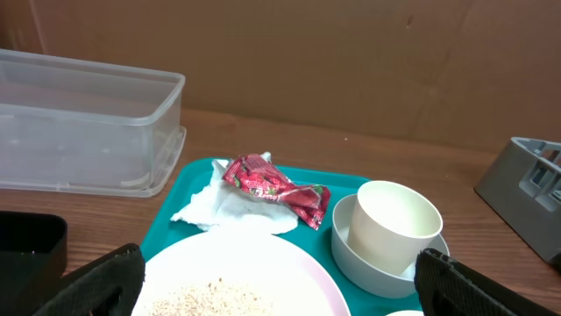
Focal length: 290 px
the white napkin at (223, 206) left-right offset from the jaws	Left: 6.8cm.
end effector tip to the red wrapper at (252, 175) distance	23.9cm.
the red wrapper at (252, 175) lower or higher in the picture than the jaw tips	Higher.
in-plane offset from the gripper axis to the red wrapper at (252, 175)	Left: 3.4cm and down: 9.0cm.
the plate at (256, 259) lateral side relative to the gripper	Left.
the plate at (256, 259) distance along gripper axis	14.0cm.
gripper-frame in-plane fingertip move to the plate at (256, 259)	Left: 2.5cm and down: 14.2cm.
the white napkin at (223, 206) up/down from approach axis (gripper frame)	Down: 12.5cm.
